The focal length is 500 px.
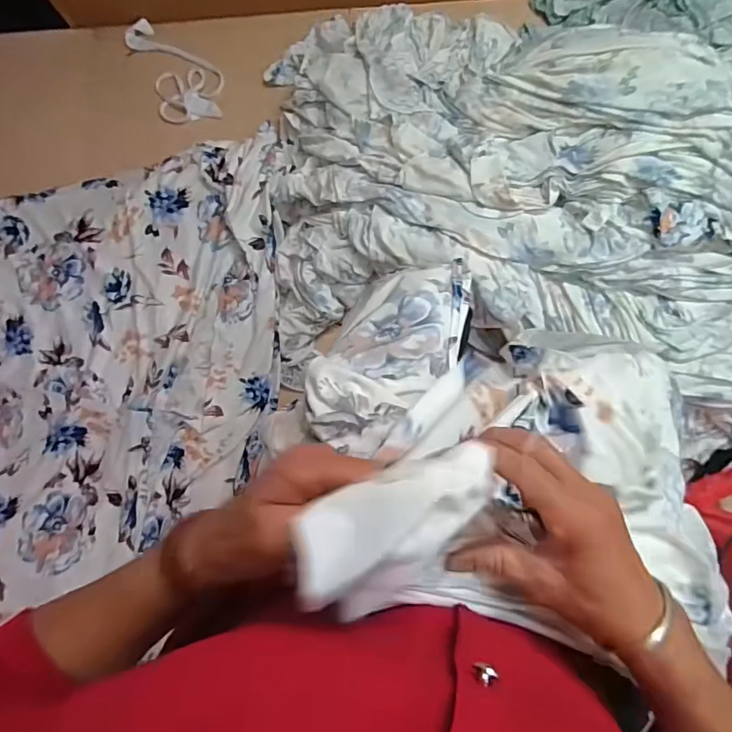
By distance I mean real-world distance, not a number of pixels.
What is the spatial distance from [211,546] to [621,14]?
111.0 centimetres

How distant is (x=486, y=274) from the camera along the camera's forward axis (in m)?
0.742

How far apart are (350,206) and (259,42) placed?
0.460 meters

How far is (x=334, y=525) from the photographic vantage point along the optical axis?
0.659ft

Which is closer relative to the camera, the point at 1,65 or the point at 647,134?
the point at 647,134

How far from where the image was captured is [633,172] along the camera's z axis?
0.695m

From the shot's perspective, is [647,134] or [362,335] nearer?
[362,335]

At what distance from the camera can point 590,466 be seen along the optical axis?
0.392 meters

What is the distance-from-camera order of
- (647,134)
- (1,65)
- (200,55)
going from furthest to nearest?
(1,65)
(200,55)
(647,134)

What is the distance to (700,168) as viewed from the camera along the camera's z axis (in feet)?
2.296

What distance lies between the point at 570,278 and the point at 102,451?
0.827 meters

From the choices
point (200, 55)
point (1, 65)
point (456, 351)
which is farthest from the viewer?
point (1, 65)

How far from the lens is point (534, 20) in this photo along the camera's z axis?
0.951 meters

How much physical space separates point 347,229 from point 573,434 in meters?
0.516

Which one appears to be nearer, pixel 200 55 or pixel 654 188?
pixel 654 188

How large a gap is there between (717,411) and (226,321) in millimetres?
822

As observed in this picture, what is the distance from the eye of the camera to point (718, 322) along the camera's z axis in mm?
750

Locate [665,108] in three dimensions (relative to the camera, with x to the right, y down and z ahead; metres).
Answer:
(0.428, -0.367, 0.683)

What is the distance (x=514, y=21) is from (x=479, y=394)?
2.931ft

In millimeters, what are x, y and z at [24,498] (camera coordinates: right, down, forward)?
(-576, 223, 877)

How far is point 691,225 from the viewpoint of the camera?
2.251 ft

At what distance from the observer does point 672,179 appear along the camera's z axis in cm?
69.8

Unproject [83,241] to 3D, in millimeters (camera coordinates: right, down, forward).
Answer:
(-507, -226, 916)
